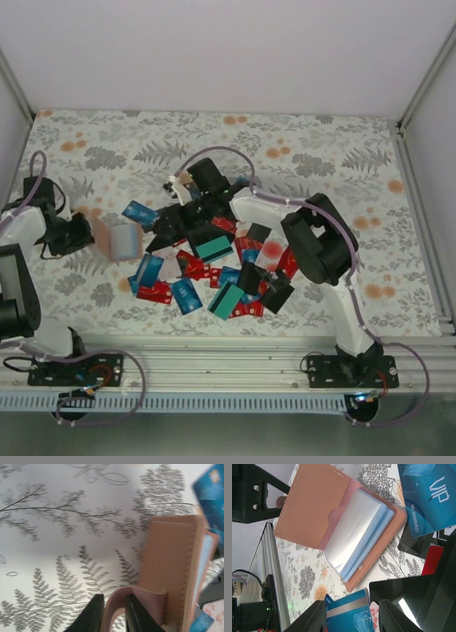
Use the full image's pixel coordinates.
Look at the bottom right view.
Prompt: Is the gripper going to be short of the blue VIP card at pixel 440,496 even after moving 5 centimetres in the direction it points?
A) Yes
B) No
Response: A

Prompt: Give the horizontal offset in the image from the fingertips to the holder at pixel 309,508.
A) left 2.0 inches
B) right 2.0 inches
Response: A

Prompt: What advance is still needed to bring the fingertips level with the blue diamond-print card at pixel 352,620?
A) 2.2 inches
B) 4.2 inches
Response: A

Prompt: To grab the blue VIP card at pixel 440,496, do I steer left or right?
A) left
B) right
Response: B

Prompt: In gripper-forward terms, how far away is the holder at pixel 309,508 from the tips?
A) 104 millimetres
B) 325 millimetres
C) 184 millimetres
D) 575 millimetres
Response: A

